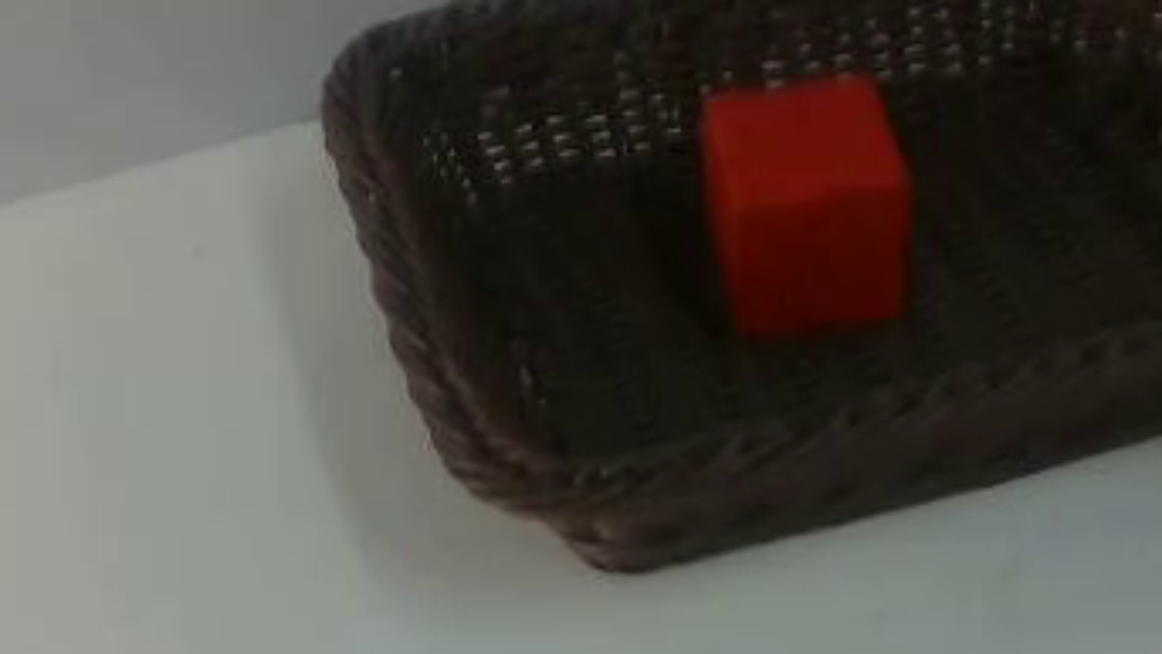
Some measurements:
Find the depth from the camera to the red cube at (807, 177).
Roughly 56.4 centimeters from the viewpoint.

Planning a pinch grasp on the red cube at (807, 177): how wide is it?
5.3 centimeters

